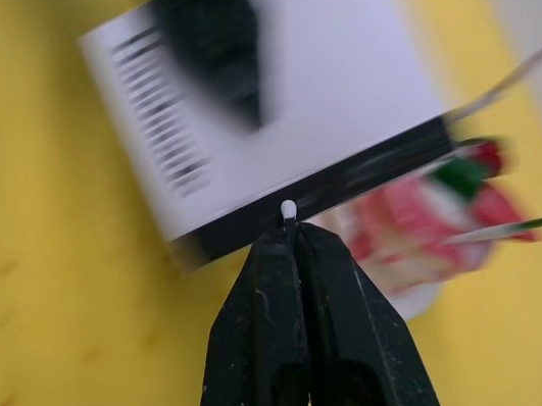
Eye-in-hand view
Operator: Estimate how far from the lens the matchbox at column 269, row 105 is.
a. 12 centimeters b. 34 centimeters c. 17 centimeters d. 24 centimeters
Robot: a
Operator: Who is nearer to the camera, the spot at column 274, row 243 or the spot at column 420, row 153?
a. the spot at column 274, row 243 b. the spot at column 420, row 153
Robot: a
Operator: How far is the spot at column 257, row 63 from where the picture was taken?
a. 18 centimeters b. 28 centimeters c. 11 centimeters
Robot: c
